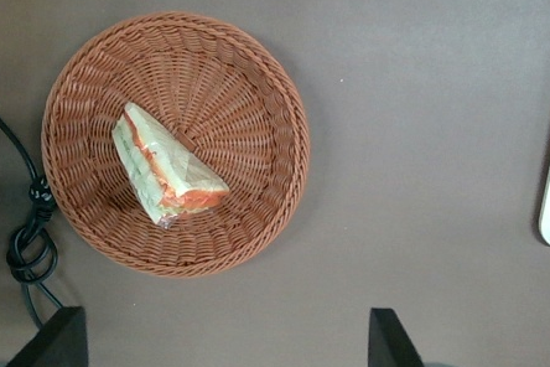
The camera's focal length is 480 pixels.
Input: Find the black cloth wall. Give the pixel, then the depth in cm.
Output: not in this picture
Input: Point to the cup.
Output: not found
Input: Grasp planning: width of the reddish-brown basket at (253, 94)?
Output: roughly 29cm
